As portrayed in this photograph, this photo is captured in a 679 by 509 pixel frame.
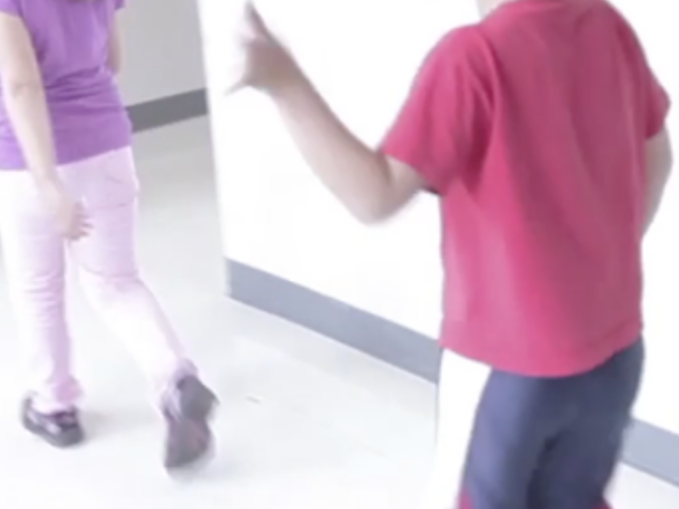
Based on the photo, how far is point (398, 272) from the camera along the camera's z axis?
10.3ft

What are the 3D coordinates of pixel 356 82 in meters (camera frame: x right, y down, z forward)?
(0.03, -0.36, 3.12)

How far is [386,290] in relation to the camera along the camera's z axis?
3.20 m

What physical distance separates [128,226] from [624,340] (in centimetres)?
125

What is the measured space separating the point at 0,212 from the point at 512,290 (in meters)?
1.32

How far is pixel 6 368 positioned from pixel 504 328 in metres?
1.89

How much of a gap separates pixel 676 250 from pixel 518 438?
3.07ft

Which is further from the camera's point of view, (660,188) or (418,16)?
(418,16)

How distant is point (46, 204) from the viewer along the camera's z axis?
8.23 ft

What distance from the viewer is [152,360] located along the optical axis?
2737 mm

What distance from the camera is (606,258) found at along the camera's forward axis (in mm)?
1688

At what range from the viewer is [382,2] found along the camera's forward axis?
2.99m

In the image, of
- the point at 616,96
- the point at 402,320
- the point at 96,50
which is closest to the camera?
the point at 616,96

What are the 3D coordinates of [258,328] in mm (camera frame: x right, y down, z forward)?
(-190, 172, 3491)

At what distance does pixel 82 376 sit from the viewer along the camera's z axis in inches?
129

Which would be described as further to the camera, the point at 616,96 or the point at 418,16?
the point at 418,16

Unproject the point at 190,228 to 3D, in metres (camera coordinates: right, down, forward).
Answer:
(-0.42, -0.07, 4.23)

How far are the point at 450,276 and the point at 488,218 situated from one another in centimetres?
14

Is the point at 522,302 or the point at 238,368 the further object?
the point at 238,368

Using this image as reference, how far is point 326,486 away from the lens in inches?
108

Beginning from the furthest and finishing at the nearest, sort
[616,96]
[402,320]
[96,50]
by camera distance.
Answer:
[402,320] > [96,50] > [616,96]

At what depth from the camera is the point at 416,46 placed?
295 cm

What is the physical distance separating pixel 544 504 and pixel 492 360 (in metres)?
0.23
